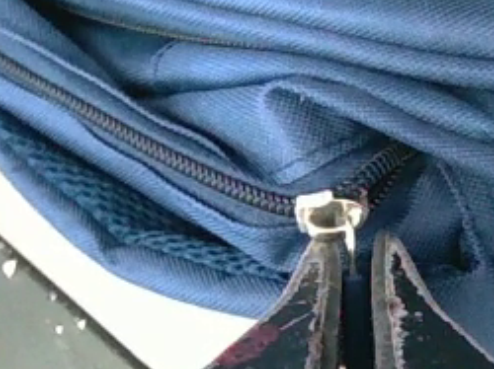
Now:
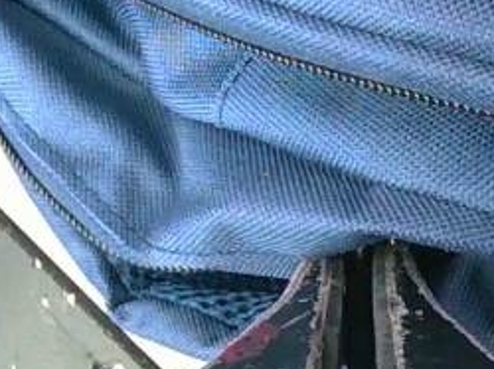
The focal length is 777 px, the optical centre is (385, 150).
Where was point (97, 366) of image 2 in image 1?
out of view
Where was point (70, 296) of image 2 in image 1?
[81, 322]
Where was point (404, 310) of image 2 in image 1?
on the gripper
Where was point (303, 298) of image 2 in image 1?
on the gripper
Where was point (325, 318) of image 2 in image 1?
on the gripper
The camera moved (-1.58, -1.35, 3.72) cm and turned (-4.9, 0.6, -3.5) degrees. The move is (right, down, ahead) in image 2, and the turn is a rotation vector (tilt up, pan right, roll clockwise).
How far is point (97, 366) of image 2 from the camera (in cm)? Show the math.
In image 1: out of view, so can't triangulate
Estimated depth ≈ 21.9 cm
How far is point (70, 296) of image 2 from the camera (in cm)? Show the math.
In image 1: (81, 322)
Lens distortion: small
With the camera's turn undone = (81, 322) rotated by (4.9, -0.6, 3.5) degrees = (68, 235)
Shift in y = 235 − 296 = -61 px
Pixels from centre = 235 − 150 = 85 px
Depth = (focal length × move down − pixels from centre × move ahead) / shift = (777 × (-1.35) − 85 × 3.72) / (-61) = (-1048.95 − 316.2) / (-61) = -1365.15 / (-61) = 22.4 cm
